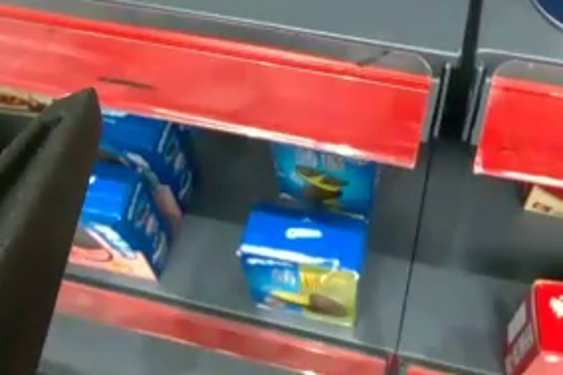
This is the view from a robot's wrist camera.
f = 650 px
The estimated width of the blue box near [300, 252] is 0.097 m.
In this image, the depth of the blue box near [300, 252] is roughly 0.510 m.
